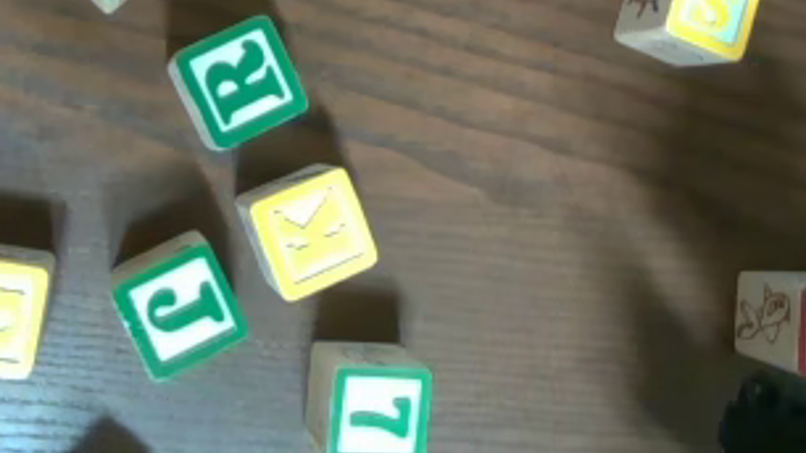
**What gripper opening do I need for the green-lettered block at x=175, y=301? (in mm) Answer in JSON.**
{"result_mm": 29}

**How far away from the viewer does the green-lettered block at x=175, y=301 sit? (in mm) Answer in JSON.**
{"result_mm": 235}

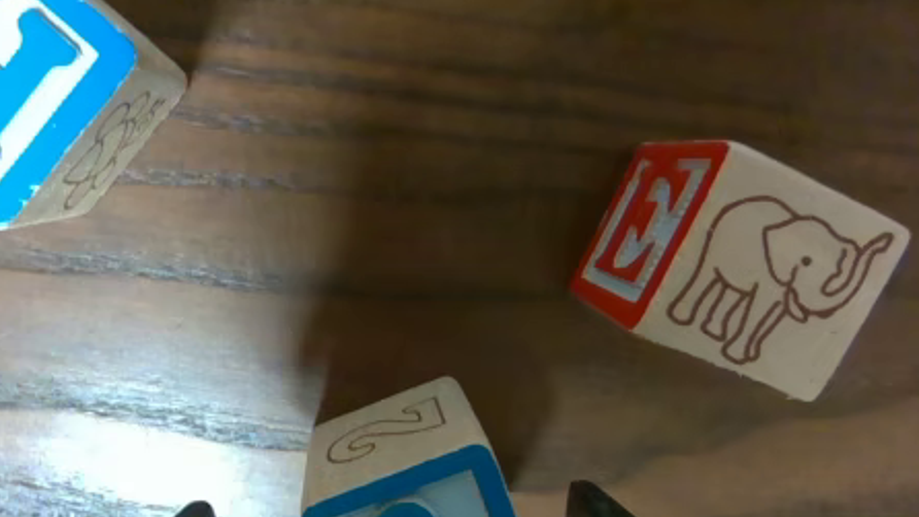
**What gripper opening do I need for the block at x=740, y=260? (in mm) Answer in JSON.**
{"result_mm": 28}

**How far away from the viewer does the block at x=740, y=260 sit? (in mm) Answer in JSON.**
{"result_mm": 92}

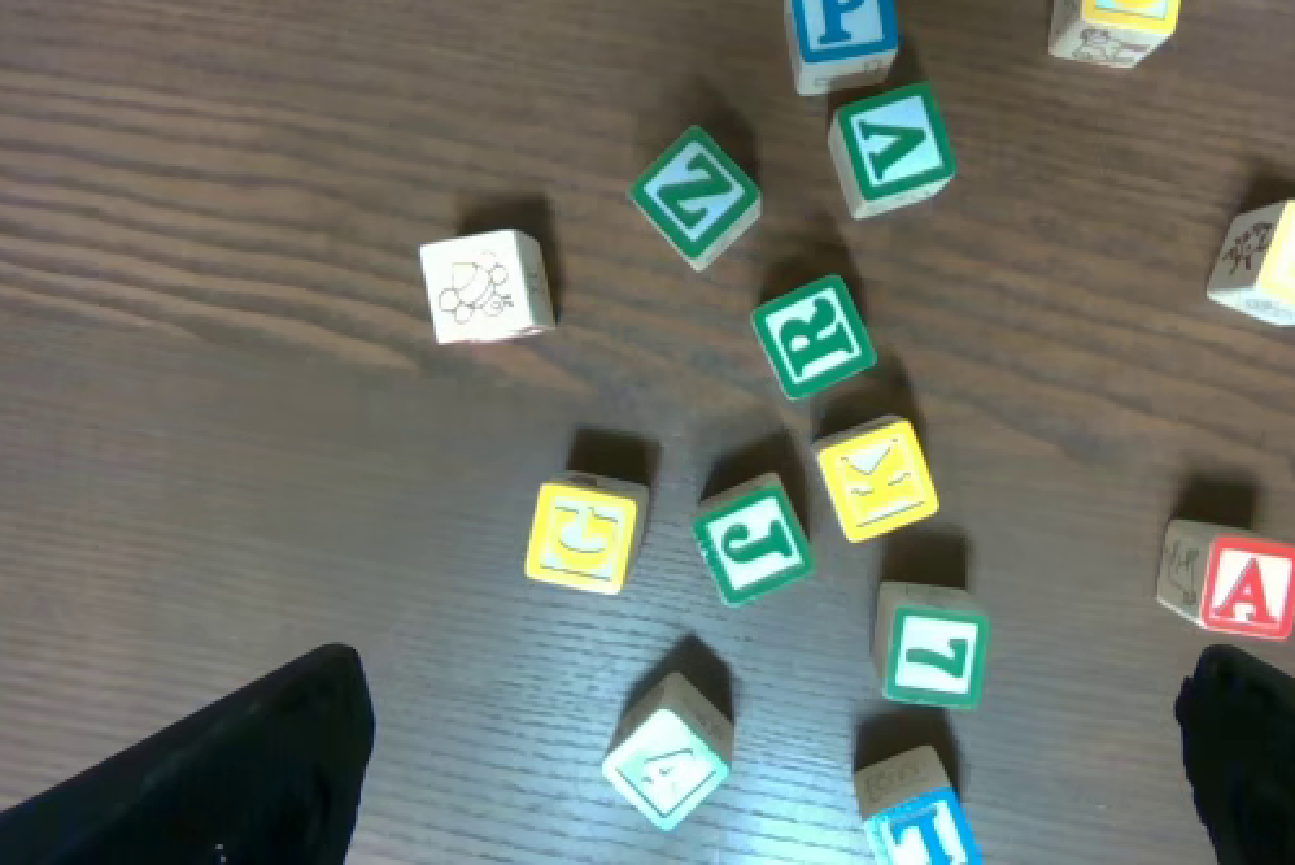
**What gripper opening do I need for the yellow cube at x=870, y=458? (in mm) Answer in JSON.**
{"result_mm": 30}

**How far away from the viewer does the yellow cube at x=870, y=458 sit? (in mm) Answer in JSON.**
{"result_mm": 256}

